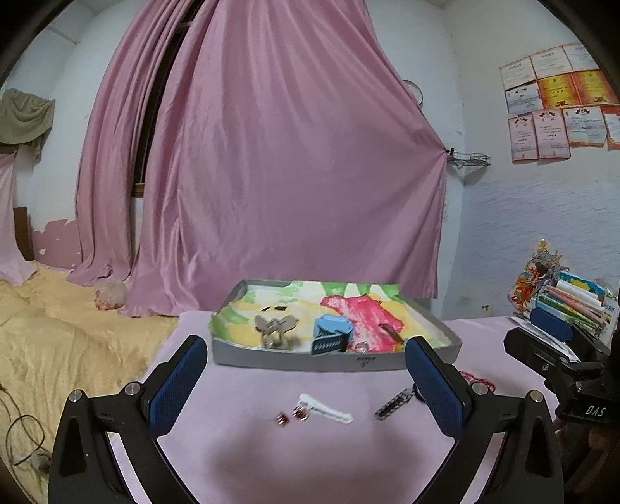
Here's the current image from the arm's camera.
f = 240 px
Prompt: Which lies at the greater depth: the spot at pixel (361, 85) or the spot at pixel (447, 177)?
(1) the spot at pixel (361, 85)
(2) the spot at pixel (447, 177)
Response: 2

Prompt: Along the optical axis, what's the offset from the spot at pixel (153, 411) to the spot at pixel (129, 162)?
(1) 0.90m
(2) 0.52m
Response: 1

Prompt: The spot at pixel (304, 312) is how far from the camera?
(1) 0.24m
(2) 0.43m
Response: 2

